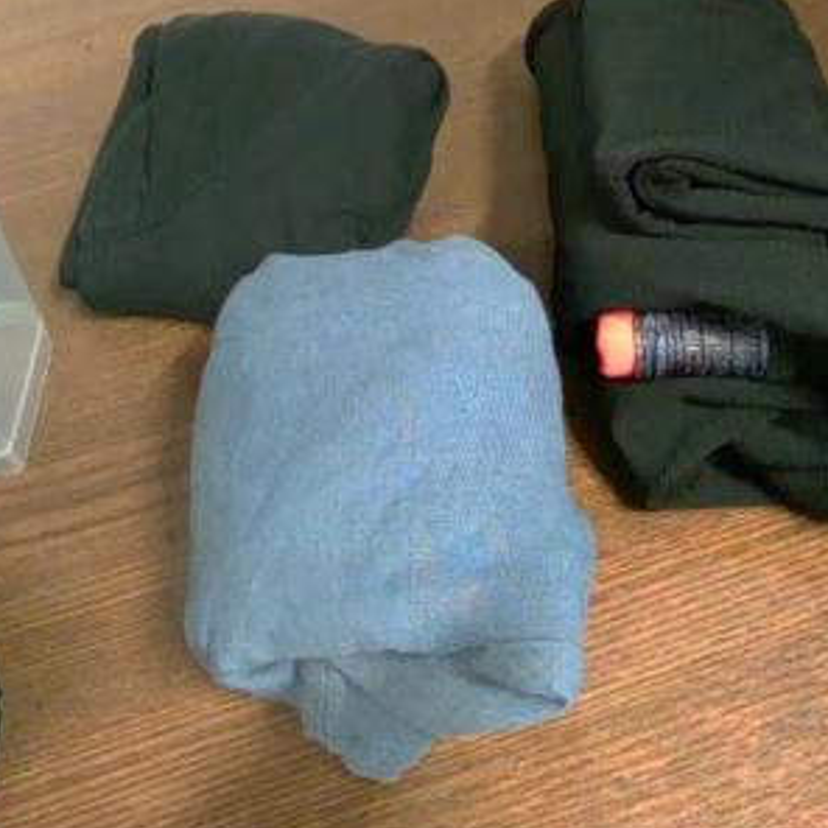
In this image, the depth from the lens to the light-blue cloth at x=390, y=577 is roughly 7 in.
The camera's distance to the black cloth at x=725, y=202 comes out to 10 in.
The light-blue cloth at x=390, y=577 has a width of 3 in.
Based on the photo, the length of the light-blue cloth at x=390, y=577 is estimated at 5 in.
